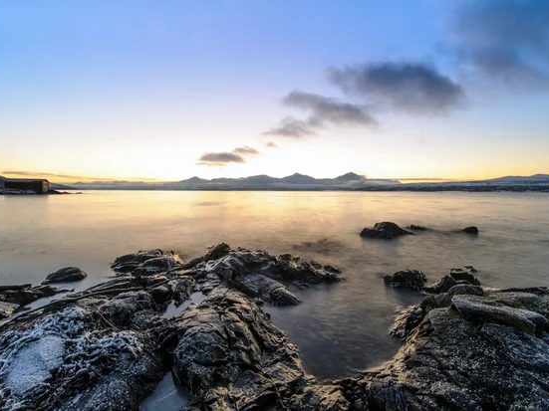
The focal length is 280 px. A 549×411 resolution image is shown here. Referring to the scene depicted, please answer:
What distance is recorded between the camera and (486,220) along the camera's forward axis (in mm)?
29393

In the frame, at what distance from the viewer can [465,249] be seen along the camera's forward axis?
55.0 feet

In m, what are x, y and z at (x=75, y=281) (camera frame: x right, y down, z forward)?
(-7.08, 2.71, 9.78)

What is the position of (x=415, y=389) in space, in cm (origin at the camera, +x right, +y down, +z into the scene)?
(200, 261, 395)

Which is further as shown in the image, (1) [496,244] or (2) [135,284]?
(1) [496,244]

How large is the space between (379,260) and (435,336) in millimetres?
9399

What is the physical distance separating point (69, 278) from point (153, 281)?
140 inches

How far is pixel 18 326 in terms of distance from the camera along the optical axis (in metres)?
4.93

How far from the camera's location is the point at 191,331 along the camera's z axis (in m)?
4.98

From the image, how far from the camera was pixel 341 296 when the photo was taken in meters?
9.10

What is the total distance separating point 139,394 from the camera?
4.02m

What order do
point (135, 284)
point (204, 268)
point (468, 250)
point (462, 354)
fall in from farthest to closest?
point (468, 250)
point (204, 268)
point (135, 284)
point (462, 354)

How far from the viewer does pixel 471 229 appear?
72.6ft

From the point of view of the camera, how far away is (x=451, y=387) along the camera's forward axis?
3.82 m

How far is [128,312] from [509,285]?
12.9 m

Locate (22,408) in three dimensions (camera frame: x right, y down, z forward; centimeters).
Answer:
(-313, 253, 341)

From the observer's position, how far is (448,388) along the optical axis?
12.5ft

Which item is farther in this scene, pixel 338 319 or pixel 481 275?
pixel 481 275

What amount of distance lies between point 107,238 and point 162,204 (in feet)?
129

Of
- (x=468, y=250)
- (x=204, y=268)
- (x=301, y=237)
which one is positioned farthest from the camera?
(x=301, y=237)

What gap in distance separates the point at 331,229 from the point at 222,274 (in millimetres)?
15868

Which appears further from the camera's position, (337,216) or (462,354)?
(337,216)

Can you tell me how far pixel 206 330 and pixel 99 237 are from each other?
1748 centimetres
